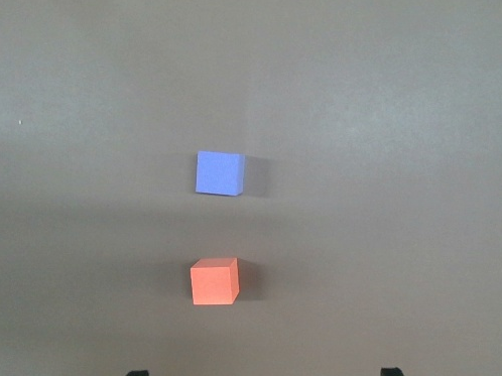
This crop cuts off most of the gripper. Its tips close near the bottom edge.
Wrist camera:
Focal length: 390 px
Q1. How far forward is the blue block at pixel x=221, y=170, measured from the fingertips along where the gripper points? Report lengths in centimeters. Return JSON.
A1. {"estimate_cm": 42.6}

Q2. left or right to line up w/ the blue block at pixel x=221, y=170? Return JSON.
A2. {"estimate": "left"}

